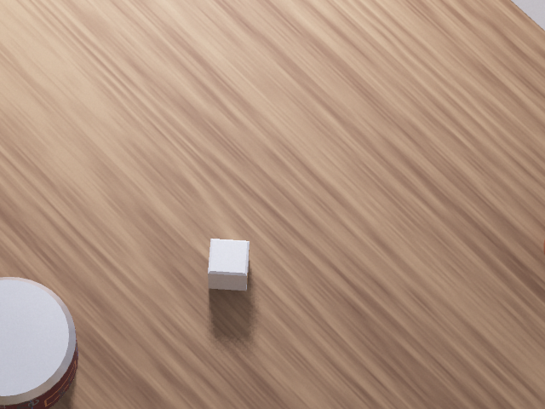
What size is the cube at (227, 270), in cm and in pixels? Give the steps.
Physical size ≈ 3.2 cm
Edges: (226, 289), (230, 240)
Apparent size = √((230 − 226)² + (289 − 240)²) = 49 px
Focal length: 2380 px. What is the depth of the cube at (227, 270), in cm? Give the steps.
Depth = focal length × physical size / apparent size = 2380 × 3.2 / 49 = 155.4 cm
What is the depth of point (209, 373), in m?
1.467
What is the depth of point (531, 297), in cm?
149.5
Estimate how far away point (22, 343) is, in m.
1.436
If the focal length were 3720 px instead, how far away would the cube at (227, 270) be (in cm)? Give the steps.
Depth = focal length × physical size / apparent size = 3720 × 3.2 / 49 = 242.9 cm
